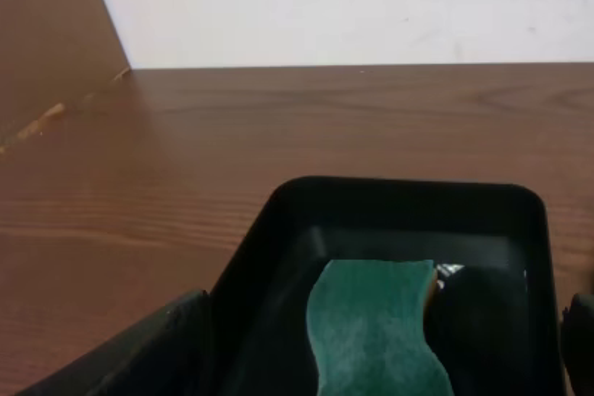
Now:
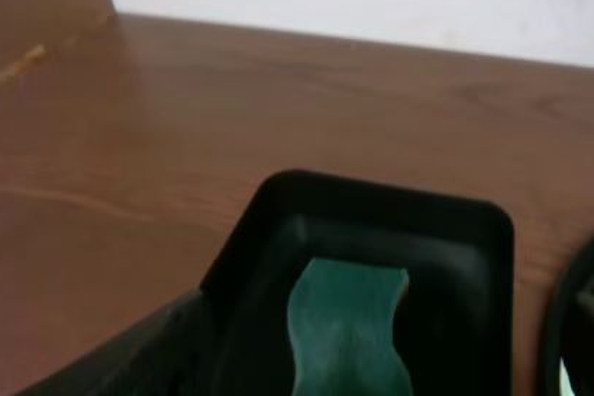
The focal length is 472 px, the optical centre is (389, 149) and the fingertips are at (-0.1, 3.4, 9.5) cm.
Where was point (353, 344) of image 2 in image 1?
[379, 342]
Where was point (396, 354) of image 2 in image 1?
[428, 348]
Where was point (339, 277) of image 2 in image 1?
[360, 275]
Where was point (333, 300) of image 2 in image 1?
[355, 298]
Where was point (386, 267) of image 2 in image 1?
[410, 261]
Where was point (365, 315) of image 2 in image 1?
[391, 310]
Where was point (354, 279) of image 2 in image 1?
[376, 275]
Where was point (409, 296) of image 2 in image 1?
[439, 294]
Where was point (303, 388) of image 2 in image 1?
[327, 391]
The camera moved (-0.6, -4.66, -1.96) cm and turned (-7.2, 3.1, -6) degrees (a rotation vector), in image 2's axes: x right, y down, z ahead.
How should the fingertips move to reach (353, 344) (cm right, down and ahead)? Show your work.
Same point in image 1: (379, 342)
Lens distortion: small
Corrected for the turn = (379, 342) rotated by (7.2, -3.1, 6) degrees = (338, 273)
Disparity in y = 273 − 344 = -71 px
Pixels from centre = 273 − 149 = 124 px
Depth = (focal length × move down − pixels from centre × move ahead) / disparity = (472 × (-4.66) − 124 × (-1.96)) / (-71) = (-2199.52 − (-243.04)) / (-71) = -1956.48 / (-71) = 27.6 cm
Right of the camera = (x − centre x) × depth / focal length = (353 − 389) × 27.6 / 472 = -2.1 cm
Down from the camera = (y − centre y) × depth / focal length = (344 − 149) × 27.6 / 472 = 11.4 cm
From the fingertips = (right, down, depth) − fingertips = (-2.1, 11.4, 27.6) − (-0.1, 3.4, 9.5) = (-2.0, 8.0, 18.1) cm
Between the fingers? no
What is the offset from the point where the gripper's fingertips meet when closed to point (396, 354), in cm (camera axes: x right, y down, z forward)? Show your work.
Same point in image 1: (428, 348)
Lens distortion: small
Corrected for the turn = (428, 348) rotated by (7.2, -3.1, 6) degrees = (384, 283)
Disparity in y = 283 − 354 = -71 px
Pixels from centre = 283 − 149 = 134 px
Depth = (focal length × move down − pixels from centre × move ahead) / disparity = (472 × (-4.66) − 134 × (-1.96)) / (-71) = (-2199.52 − (-262.64)) / (-71) = -1936.88 / (-71) = 27.3 cm
Right of the camera = (x − centre x) × depth / focal length = (396 − 389) × 27.3 / 472 = 0.4 cm
Down from the camera = (y − centre y) × depth / focal length = (354 − 149) × 27.3 / 472 = 11.9 cm
From the fingertips = (right, down, depth) − fingertips = (0.4, 11.9, 27.3) − (-0.1, 3.4, 9.5) = (0.5, 8.5, 17.8) cm
Between the fingers? no
